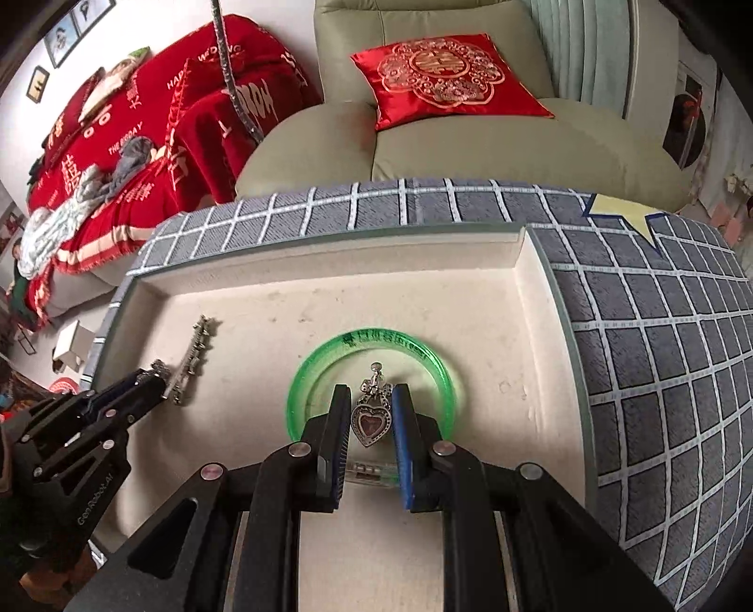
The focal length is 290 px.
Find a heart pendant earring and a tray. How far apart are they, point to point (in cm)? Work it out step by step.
Heart pendant earring: pixel (370, 419), depth ~ 12.4 cm
Tray: pixel (469, 290), depth ~ 15.7 cm
Offset across the image ~ 8.3 cm
Depth offset = 15.7 - 12.4 = 3.3 cm
Total distance = sqrt(offset across the image**2 + depth offset**2) = sqrt(8.3**2 + 3.3**2) = 8.9 cm
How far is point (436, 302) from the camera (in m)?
0.156
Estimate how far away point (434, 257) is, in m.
0.158
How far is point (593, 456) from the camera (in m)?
0.076
